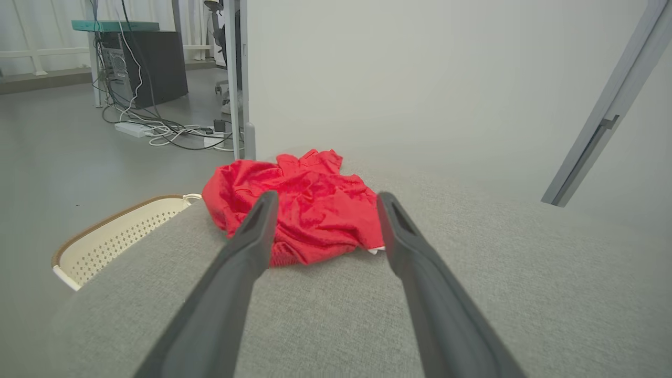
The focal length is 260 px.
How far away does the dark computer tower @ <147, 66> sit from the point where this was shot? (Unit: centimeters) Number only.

161.3

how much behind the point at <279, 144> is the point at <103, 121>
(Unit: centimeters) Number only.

52.4

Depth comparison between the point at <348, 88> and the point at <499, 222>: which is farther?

point at <348, 88>

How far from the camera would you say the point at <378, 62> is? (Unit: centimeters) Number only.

70.3

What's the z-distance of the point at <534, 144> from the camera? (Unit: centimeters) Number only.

63.8

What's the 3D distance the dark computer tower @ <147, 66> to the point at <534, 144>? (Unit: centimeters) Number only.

208.8

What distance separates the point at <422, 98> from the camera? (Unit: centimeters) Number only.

69.8

